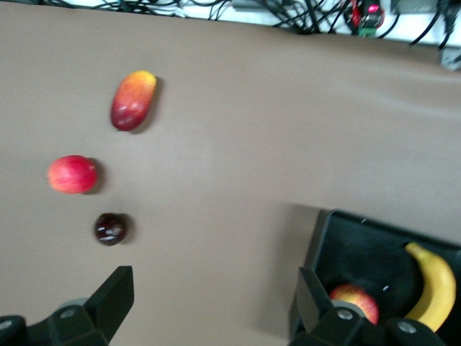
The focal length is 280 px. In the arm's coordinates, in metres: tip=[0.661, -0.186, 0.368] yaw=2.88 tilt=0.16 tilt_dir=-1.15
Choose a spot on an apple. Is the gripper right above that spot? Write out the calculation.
Apple: at (73, 174)
Spot straight below the gripper: (247, 215)
Offset right in the image ≈ -0.313 m
Offset up in the image ≈ 0.083 m
Image right, in the arm's axes = (cos(yaw), sin(yaw)) = (cos(2.88), sin(2.88)) = (-0.966, 0.259)
Image up, in the arm's axes = (-sin(yaw), cos(yaw)) = (-0.259, -0.966)
Move = offset right × image right + offset up × image up = -0.313 × (-0.966, 0.259) + 0.083 × (-0.259, -0.966) = (0.281, -0.161) m
Target = tip + move = (0.661, -0.186) + (0.281, -0.161) = (0.942, -0.347) m
Distance to move = √(0.281² + (-0.161)²) = 0.324 m
Lined up (within 0.02 m)? 0.324 ≥ 0.02, so no
